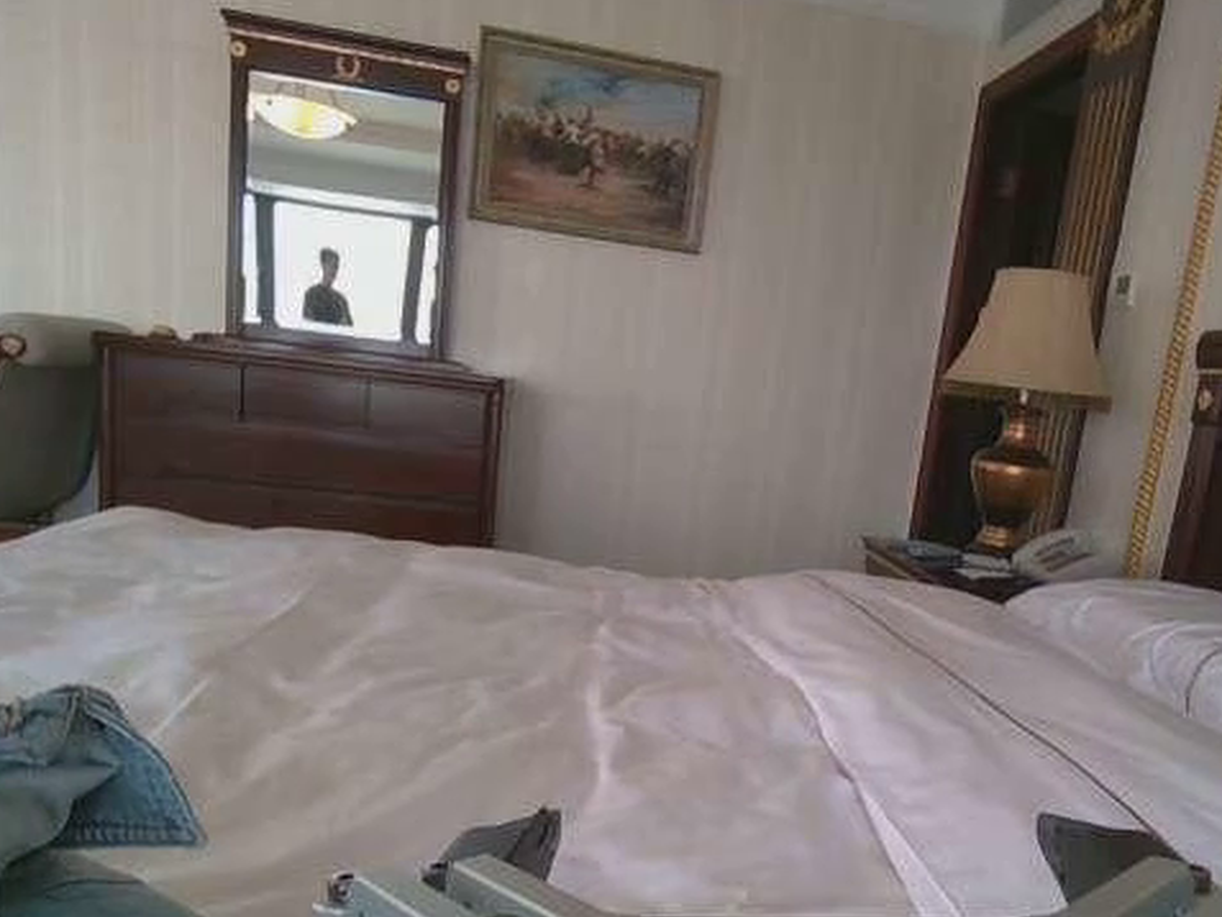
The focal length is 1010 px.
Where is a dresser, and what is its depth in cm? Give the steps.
Location: (226, 429)
Edge pixels: (103, 420), (499, 456)
Size in the image = √((499 - 103)² + (456 - 420)²) = 398 px
Real size ≈ 115.8 cm
Distance = focal length × real size / size in the image = 1010 × 115.8 / 398 = 293.9 cm
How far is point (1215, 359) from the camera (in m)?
2.110
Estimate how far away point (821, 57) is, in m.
3.616
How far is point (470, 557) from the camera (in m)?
1.670
